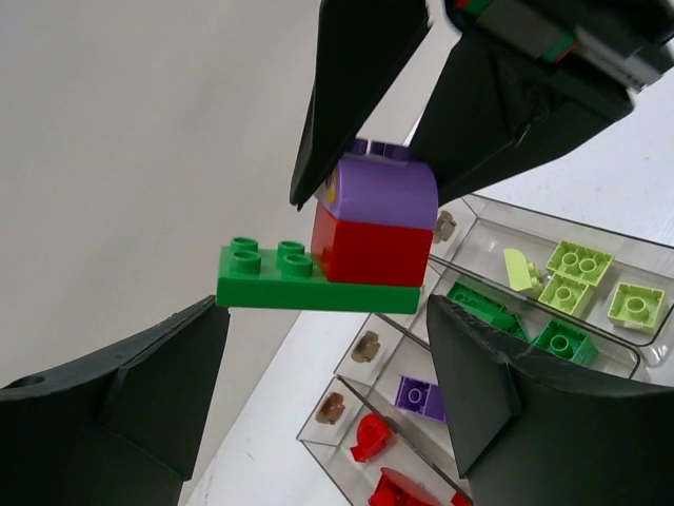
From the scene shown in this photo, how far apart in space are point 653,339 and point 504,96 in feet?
0.978

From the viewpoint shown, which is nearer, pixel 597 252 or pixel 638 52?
pixel 638 52

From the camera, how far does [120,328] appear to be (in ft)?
1.512

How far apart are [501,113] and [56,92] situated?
1.307 feet

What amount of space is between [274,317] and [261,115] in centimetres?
27.3

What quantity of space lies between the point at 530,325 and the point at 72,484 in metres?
0.394

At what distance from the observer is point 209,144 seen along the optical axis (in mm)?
455

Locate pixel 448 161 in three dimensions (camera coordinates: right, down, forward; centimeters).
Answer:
(3.7, -3.3, 13.9)

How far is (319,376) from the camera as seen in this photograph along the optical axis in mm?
536

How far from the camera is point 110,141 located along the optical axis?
0.398 m

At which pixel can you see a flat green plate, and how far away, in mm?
(305, 287), 121 mm

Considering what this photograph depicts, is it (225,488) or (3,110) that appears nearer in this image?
(3,110)

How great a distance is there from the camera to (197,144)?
1.471ft

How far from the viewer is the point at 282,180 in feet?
1.720

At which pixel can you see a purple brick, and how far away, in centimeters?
(384, 190), 12.3 centimeters

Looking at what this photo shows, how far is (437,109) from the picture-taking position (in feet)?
0.490

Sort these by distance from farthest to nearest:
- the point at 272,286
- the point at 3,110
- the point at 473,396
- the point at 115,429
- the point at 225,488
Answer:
the point at 225,488 → the point at 3,110 → the point at 272,286 → the point at 473,396 → the point at 115,429

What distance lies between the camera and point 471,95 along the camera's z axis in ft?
0.444

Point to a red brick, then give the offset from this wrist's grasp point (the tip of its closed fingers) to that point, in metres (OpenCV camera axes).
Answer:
(369, 251), offset (0.015, -0.018, -0.025)

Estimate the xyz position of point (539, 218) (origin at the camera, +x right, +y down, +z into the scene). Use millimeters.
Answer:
(187, -38, 384)

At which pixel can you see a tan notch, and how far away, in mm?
(367, 346), 453 mm
